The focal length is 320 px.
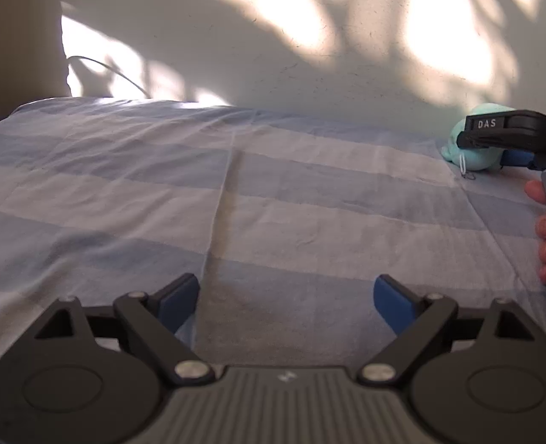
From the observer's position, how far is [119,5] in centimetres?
28.2

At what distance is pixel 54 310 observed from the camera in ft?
0.256

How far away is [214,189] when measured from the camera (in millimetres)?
225

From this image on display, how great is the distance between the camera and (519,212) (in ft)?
0.792

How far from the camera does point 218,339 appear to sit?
140 mm

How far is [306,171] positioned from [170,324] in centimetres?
17.9

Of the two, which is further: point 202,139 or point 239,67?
point 239,67

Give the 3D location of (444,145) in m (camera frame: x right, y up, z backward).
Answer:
(0.207, 0.091, -0.335)

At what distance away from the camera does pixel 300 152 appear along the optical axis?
10.99 inches

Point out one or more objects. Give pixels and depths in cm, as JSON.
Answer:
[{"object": "bedsheet", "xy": [165, 186], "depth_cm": 22.3}, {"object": "sunlit wall", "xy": [293, 38], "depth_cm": 30.3}]

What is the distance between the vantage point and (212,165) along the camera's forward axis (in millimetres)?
250

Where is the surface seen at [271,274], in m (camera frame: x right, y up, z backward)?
(-0.001, -0.029, -0.172)

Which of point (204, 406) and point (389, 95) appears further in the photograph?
point (389, 95)

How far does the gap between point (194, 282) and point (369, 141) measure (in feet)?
0.829

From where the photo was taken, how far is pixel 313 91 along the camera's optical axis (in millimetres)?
344

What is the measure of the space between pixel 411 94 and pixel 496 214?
17.8 centimetres

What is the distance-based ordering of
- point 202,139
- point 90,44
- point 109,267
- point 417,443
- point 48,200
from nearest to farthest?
point 417,443 < point 109,267 < point 48,200 < point 202,139 < point 90,44

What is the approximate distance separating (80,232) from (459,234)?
268mm
